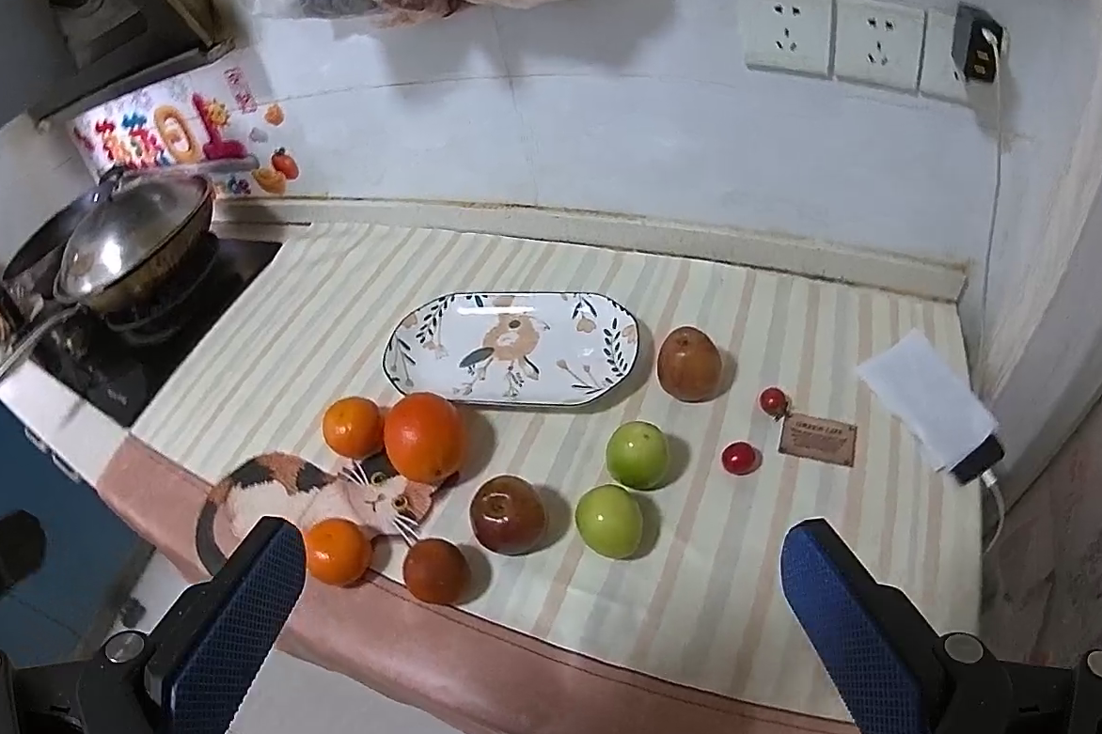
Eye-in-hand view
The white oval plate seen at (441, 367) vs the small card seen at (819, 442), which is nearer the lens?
the small card
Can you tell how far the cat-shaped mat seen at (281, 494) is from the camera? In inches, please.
22.1 inches
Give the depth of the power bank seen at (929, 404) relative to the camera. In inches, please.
18.9 inches
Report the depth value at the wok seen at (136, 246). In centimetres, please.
68.7 centimetres
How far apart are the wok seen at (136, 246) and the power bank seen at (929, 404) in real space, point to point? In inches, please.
39.9 inches
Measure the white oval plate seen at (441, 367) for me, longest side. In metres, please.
0.282 metres
